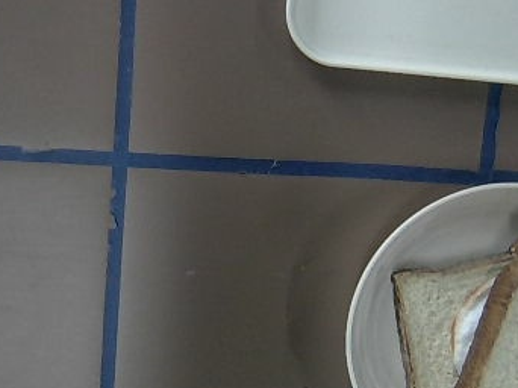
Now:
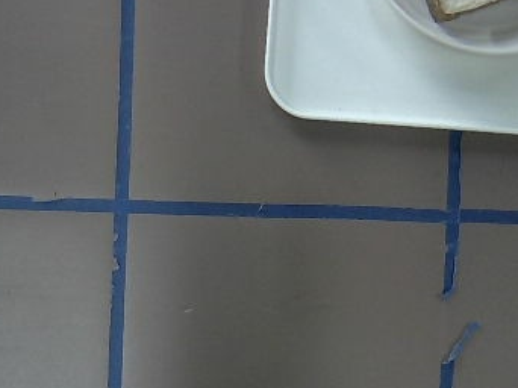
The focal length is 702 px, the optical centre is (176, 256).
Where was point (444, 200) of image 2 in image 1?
[477, 160]
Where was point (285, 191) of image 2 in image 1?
[301, 147]
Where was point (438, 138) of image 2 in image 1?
[475, 91]
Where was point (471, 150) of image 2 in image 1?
[509, 107]
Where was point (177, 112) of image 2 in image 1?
[185, 54]
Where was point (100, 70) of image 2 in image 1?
[98, 1]
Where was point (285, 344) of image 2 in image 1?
[291, 312]
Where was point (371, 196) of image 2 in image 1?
[395, 155]
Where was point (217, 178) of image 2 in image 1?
[226, 130]
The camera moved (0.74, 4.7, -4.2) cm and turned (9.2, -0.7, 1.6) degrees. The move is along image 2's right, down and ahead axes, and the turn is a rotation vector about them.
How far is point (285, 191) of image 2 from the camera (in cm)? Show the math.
In image 1: (301, 147)
Lens distortion: small
With the camera's turn undone = (301, 147) rotated by (-9.2, 0.7, -1.6) degrees = (307, 257)
Shift in y = 257 − 191 = 66 px
Pixels from centre = 257 − 256 = 1 px
Depth = (focal length × move down − pixels from centre × move ahead) ÷ shift = (702 × 4.7 − 1 × (-4.2)) ÷ 66 = (3299.4 − (-4.2)) ÷ 66 = 3303.6 ÷ 66 = 50.1 cm
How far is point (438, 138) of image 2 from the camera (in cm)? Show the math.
In image 1: (475, 91)
Lens distortion: small
With the camera's turn undone = (475, 91) rotated by (-9.2, 0.7, -1.6) degrees = (474, 198)
Shift in y = 198 − 138 = 60 px
Pixels from centre = 198 − 256 = -58 px
Depth = (focal length × move down − pixels from centre × move ahead) ÷ shift = (702 × 4.7 − (-58) × (-4.2)) ÷ 60 = (3299.4 − 243.6) ÷ 60 = 3055.8 ÷ 60 = 50.9 cm
